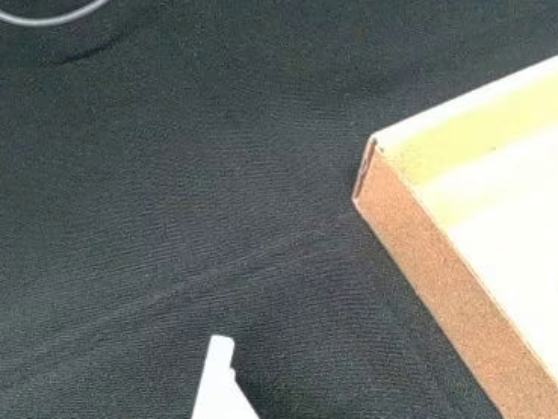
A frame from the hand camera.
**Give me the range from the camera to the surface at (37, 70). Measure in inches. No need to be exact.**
10 in from the camera.

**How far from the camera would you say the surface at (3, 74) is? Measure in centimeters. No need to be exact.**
The camera is 26 cm from the surface at (3, 74).

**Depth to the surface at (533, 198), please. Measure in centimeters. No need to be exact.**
Estimated at 25 cm.

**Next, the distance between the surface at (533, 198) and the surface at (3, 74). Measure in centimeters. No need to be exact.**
About 23 cm, straight-line.

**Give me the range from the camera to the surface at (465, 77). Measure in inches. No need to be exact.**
The surface at (465, 77) sits about 11 in away.

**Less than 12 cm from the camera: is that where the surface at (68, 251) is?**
no

